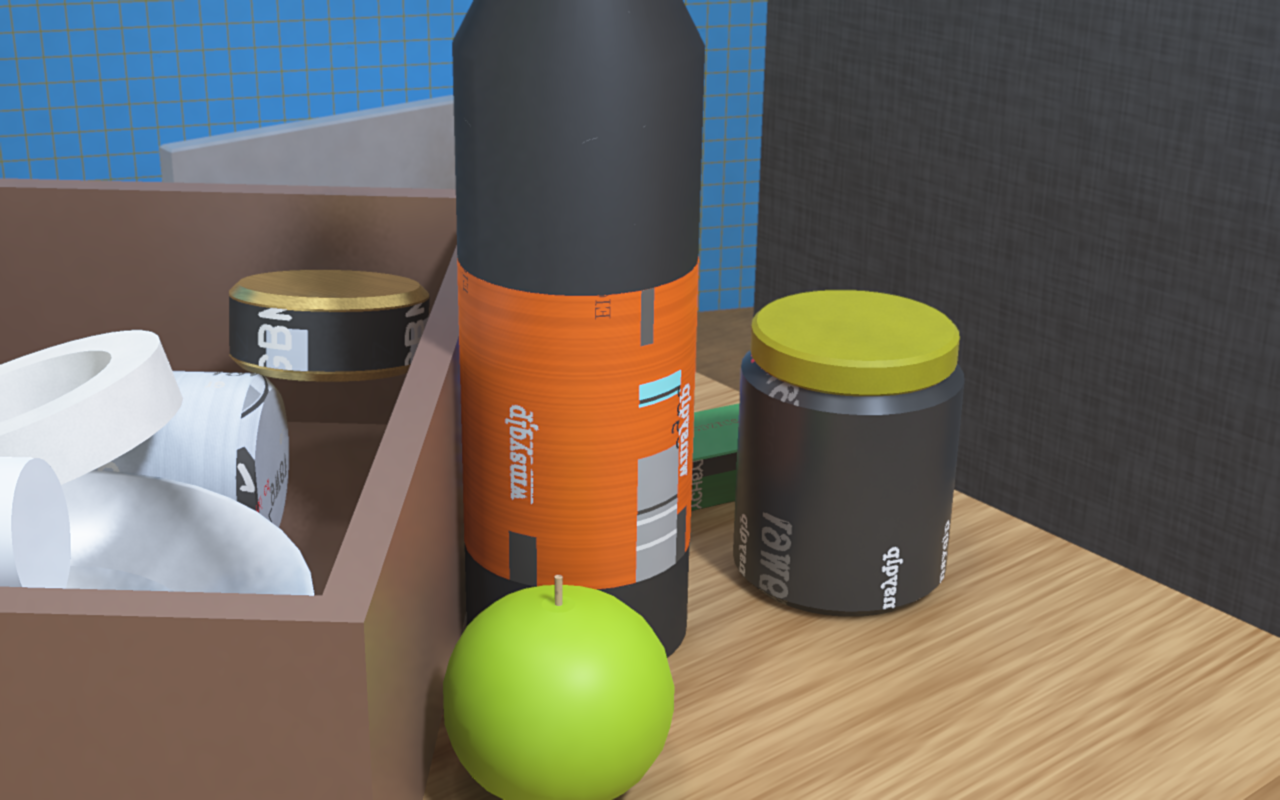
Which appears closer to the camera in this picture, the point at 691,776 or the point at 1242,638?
the point at 691,776

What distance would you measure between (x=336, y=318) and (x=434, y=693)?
0.18m

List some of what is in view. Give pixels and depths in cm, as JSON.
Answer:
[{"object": "can", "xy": [326, 324], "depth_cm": 72.8}]

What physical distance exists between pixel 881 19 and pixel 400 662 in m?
0.81

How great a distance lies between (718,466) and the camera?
2.629 ft

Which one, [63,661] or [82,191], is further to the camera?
[82,191]

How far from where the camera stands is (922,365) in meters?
0.68

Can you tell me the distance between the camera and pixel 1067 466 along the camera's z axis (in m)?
1.20

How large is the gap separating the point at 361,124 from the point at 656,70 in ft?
7.46

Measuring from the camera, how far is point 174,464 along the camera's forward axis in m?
0.71

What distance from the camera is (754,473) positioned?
714mm

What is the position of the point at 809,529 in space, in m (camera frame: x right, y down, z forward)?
(0.067, 0.051, 0.702)

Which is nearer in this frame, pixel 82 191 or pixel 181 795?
pixel 181 795

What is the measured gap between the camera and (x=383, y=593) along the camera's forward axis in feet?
1.67

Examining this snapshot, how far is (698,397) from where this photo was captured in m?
0.92

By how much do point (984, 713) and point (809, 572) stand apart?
9.2 centimetres

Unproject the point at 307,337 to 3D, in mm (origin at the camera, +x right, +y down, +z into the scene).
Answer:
(-136, -26, 729)

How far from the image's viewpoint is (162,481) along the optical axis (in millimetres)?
684
